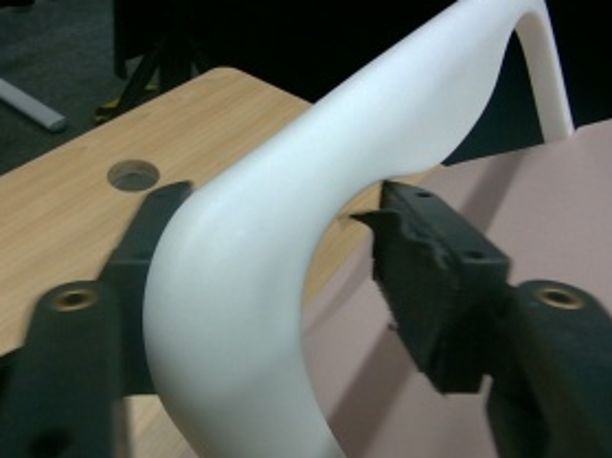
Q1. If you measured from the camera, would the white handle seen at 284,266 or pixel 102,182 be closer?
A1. the white handle seen at 284,266

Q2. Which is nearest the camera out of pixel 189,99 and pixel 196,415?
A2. pixel 196,415

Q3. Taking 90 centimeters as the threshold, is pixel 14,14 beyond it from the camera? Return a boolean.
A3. true

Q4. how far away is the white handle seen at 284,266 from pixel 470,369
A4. 3.7 centimeters

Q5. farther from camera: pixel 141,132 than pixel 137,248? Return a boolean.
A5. true

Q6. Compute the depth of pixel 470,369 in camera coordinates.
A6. 8.7 centimeters

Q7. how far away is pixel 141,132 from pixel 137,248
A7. 45.3 centimeters

